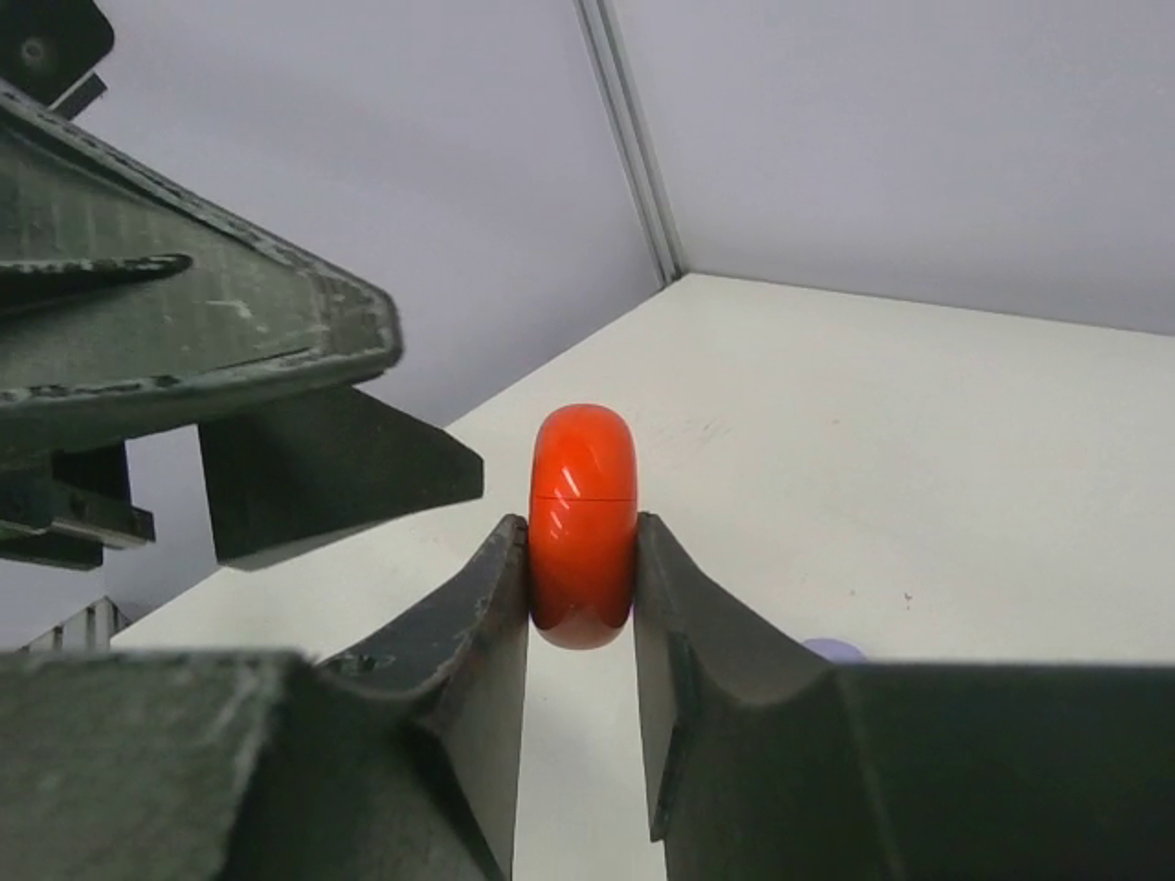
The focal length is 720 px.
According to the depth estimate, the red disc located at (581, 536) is 12.2cm from the camera.
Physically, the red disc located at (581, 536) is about 4.5cm in length.
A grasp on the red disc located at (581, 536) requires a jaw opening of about 1.9cm.
